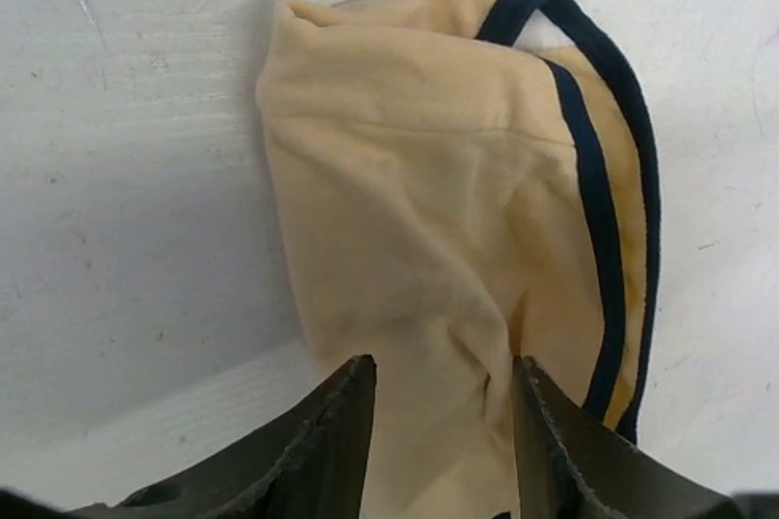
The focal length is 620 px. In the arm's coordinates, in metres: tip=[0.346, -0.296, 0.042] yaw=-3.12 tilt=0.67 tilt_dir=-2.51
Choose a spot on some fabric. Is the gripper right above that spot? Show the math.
Fabric: pixel (463, 178)
Spot straight below the gripper: (394, 314)
Error right in the image: about 0.019 m
Error up in the image: about 0.038 m
Image right, in the arm's axes = (cos(yaw), sin(yaw)) = (cos(-3.12), sin(-3.12)) = (-1.000, -0.022)
Image up, in the arm's axes = (-sin(yaw), cos(yaw)) = (0.022, -1.000)
Move = error right * image right + error up * image up = 0.019 * (-1.000, -0.022) + 0.038 * (0.022, -1.000) = (-0.018, -0.038) m
New position = tip + move = (0.346, -0.296) + (-0.018, -0.038) = (0.328, -0.334) m
Distance to move = sqrt((-0.018)^2 + (-0.038)^2) = 0.042 m
Lined up (within 0.02 m)? 0.042 >= 0.02, so no
